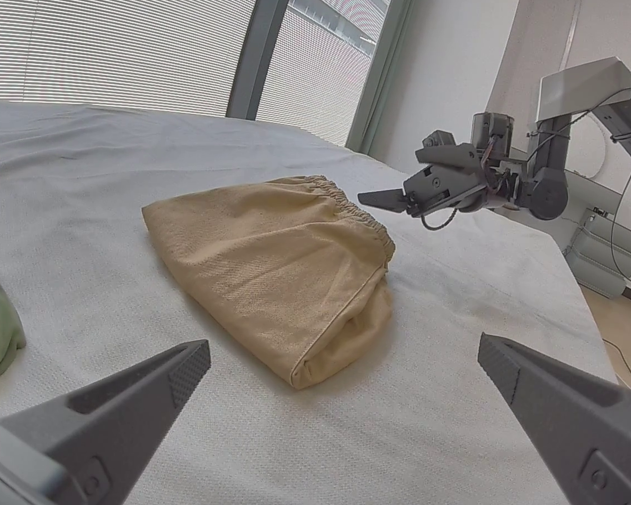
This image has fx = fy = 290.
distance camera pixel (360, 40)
I'd estimate 1.62 metres.
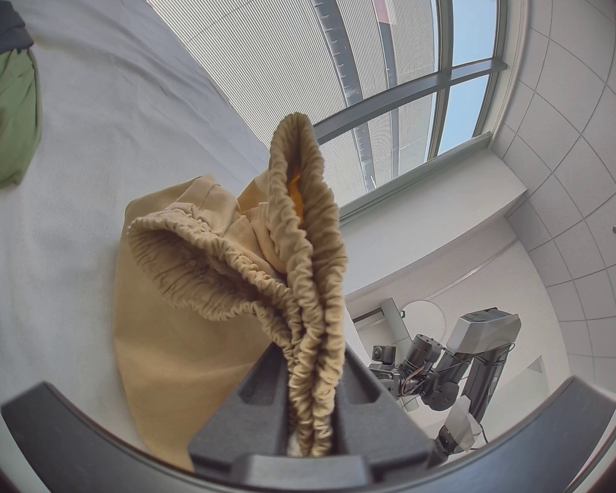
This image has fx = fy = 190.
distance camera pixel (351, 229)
I'd estimate 2.14 metres.
